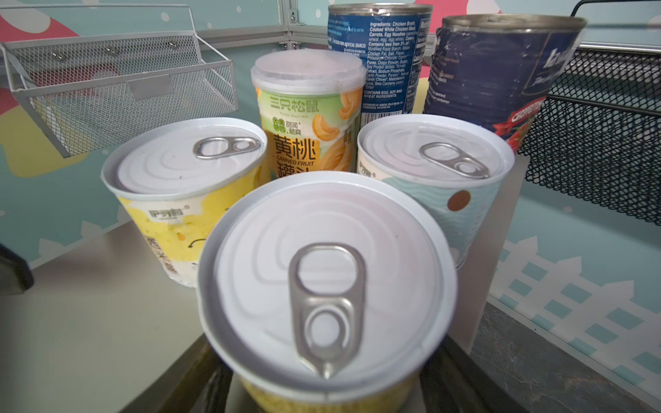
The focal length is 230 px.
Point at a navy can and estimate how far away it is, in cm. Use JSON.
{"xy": [501, 57], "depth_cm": 12.7}
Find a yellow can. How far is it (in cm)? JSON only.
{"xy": [184, 169], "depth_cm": 10.8}
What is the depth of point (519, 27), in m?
0.120
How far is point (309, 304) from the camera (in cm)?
6.6
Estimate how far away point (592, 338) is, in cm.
41.7
